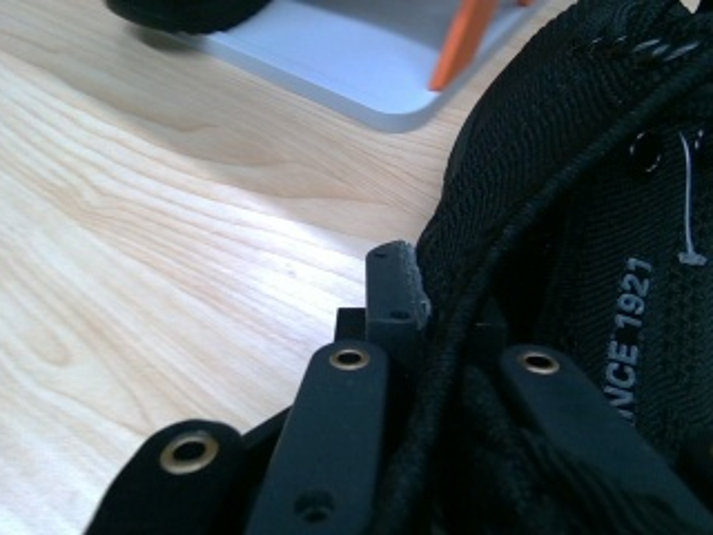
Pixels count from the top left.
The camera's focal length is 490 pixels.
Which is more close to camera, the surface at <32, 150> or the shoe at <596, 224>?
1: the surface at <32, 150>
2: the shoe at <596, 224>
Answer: 2
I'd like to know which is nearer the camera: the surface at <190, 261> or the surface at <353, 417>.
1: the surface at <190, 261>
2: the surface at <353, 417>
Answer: 2
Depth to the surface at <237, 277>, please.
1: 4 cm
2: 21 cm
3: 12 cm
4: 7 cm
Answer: 2
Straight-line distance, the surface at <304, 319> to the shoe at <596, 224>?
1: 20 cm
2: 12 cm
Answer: 2
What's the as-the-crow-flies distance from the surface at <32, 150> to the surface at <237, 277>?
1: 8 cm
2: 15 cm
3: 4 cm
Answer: 2
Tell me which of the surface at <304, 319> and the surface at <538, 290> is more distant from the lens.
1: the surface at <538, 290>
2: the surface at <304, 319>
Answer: 2
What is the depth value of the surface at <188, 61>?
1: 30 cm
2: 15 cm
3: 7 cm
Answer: 1
